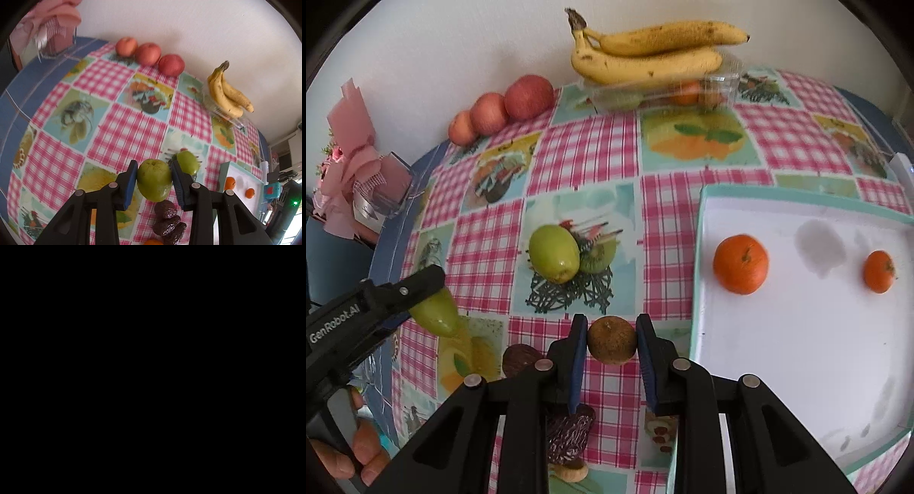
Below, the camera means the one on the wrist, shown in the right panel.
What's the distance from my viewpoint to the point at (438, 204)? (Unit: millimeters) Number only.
305

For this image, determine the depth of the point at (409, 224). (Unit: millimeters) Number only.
336

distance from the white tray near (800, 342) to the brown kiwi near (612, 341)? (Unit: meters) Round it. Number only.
0.14

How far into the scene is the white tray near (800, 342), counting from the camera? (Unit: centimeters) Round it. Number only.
12

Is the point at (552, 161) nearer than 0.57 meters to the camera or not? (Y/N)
Y.

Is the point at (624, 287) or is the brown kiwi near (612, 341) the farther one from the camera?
point at (624, 287)

